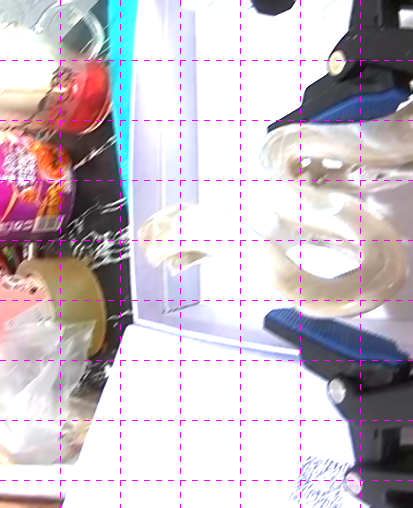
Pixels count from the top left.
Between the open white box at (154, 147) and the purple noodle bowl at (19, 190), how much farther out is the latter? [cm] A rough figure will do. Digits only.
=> 7
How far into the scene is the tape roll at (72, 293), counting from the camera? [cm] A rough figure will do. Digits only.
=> 25
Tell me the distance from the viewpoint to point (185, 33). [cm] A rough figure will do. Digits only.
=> 18
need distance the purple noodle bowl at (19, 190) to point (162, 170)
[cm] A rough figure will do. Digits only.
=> 15
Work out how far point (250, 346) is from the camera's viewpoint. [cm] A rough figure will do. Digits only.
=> 12
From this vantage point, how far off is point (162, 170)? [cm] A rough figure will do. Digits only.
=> 17
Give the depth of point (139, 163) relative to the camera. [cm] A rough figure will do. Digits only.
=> 16
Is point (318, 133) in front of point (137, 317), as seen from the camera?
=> Yes
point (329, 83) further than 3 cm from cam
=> Yes
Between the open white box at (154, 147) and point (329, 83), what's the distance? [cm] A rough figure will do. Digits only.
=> 11
